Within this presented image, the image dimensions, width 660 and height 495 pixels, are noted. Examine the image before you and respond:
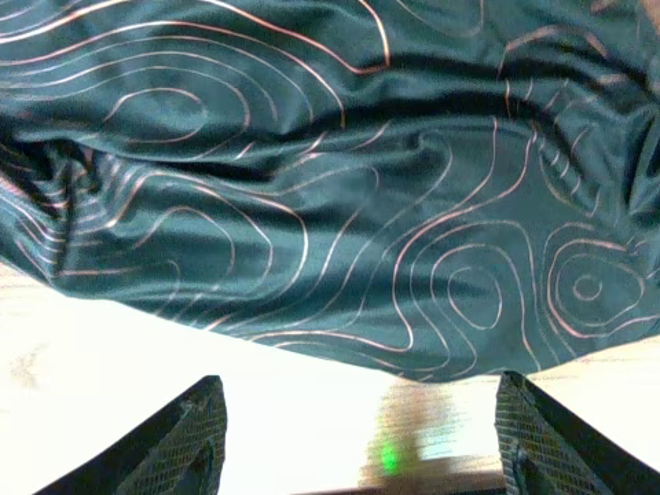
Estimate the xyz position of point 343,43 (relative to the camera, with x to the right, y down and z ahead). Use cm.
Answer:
(0.7, -10.9, 23.6)

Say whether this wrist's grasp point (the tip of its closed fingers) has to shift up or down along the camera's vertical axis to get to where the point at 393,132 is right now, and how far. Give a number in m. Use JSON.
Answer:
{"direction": "up", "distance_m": 0.098}

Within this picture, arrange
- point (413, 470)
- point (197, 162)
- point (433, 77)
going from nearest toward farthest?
point (433, 77) < point (197, 162) < point (413, 470)

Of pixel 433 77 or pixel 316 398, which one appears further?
pixel 316 398

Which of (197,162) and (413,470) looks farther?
(413,470)

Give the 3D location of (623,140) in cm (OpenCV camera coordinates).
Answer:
(16.5, -6.0, 23.8)

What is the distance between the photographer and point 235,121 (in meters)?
0.253

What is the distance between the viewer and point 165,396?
336 mm

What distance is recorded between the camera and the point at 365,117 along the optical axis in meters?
0.249

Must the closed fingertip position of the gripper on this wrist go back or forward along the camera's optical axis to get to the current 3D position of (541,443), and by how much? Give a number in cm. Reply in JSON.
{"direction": "back", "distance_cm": 2.4}

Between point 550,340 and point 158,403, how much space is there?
0.949ft

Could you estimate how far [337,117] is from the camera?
0.250m

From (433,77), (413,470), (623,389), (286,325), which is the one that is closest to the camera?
(433,77)

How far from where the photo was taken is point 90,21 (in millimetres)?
236

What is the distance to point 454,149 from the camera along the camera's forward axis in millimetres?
248

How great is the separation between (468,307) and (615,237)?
0.333ft

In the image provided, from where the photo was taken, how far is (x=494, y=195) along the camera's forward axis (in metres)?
0.263

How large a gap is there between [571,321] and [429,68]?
19.7 centimetres

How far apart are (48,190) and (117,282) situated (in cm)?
6.5

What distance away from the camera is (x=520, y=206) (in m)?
0.266

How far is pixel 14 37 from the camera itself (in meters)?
0.240

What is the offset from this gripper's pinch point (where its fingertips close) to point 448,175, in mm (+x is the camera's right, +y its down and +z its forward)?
(64, -77, 162)

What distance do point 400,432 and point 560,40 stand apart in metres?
0.289

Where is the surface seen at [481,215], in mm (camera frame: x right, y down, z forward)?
(94, -20, 270)

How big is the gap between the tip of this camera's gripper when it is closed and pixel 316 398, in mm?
251

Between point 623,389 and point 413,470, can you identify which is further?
point 413,470

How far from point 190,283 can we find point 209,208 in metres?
0.051
